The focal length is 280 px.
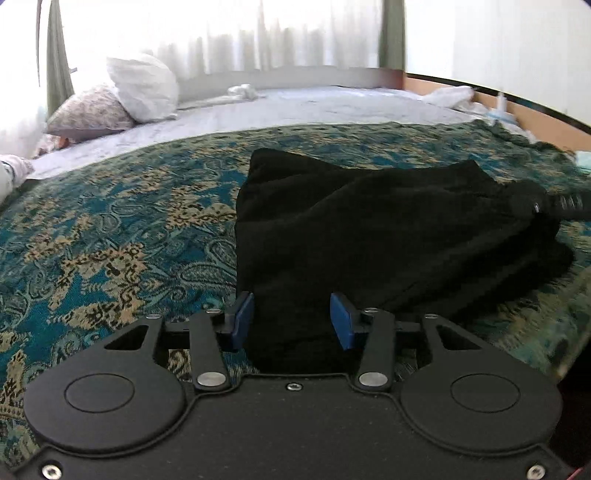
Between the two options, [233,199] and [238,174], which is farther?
[238,174]

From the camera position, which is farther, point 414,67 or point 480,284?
point 414,67

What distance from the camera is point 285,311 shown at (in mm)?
161

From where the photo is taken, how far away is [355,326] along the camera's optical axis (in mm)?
97

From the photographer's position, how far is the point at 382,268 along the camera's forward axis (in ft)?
0.548

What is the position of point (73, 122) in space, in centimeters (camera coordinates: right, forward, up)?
(-87.6, 76.3, 44.1)

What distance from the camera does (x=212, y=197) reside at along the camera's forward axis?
0.316 metres

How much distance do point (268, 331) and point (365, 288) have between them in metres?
0.063

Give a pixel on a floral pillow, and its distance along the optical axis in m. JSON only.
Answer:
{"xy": [89, 113], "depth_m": 0.780}

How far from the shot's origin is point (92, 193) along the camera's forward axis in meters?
0.360

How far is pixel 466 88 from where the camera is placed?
3.187 feet

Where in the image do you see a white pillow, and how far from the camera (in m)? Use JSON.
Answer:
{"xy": [142, 89], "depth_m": 0.823}

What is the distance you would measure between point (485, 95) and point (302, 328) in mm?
1347

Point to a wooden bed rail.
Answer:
(536, 118)

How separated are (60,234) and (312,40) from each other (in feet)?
5.602

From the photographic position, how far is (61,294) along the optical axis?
6.94 inches

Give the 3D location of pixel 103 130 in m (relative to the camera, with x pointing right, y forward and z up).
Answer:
(-0.734, 0.822, 0.397)

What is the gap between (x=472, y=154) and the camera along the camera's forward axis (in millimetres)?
457

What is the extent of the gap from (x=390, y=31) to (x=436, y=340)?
1.999 m

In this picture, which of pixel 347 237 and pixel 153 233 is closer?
pixel 347 237
